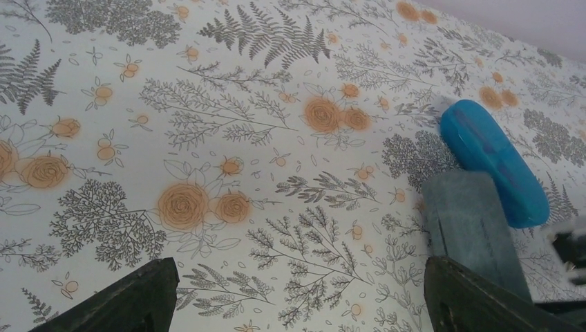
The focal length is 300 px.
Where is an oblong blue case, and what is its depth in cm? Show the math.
Position in the image: (494, 162)
Endpoints: (451, 106), (538, 226)
Apparent size = √((538 - 451)² + (226 - 106)²) = 148 px
Physical size ≈ 15.9 cm
Distance = focal length · physical size / apparent size = 300 · 15.9 / 148 = 32.2 cm
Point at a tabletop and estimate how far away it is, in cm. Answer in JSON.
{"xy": [208, 104], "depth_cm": 29.4}
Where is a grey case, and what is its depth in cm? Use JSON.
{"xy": [470, 221], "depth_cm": 26.5}
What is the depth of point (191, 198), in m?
0.25
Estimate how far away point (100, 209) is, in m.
0.23
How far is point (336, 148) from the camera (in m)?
0.32
